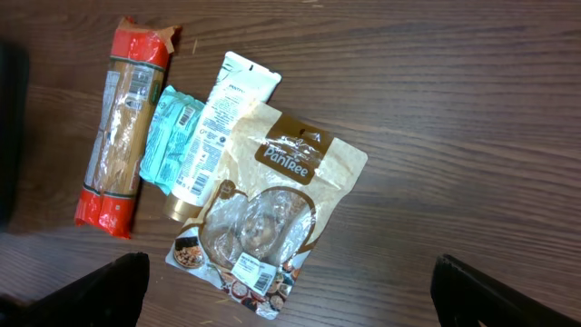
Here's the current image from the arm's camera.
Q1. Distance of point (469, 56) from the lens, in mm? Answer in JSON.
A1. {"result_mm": 307}

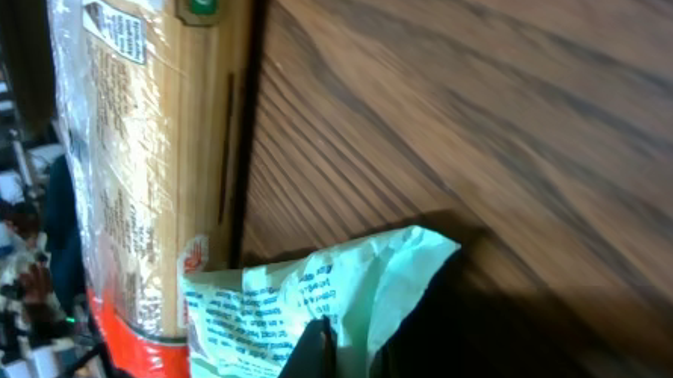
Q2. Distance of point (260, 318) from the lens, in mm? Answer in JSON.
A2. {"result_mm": 117}

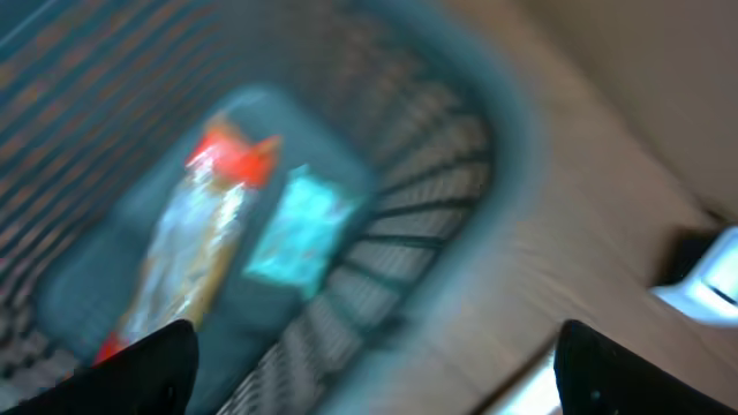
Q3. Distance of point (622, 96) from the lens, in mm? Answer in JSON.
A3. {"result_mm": 561}

